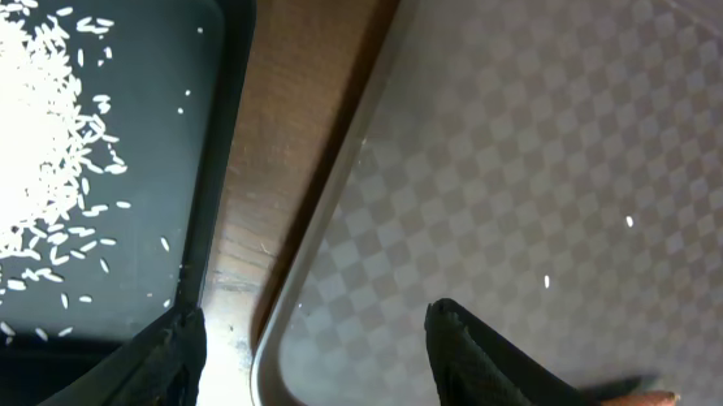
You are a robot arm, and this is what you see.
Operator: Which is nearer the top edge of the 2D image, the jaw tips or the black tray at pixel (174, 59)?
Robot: The black tray at pixel (174, 59)
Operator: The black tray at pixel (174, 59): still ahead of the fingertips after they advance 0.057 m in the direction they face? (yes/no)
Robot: Yes
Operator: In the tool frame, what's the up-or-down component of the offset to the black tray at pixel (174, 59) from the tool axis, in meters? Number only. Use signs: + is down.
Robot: -0.037
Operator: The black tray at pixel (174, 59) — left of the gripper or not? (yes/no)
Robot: Yes
